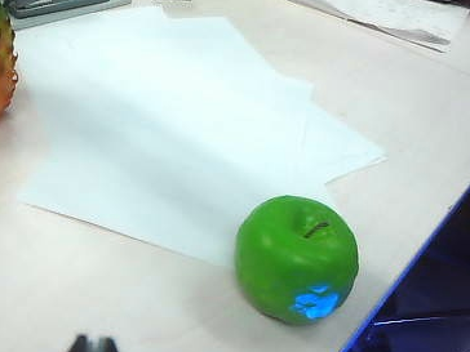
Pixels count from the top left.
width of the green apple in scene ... 8 cm
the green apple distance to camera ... 36 cm
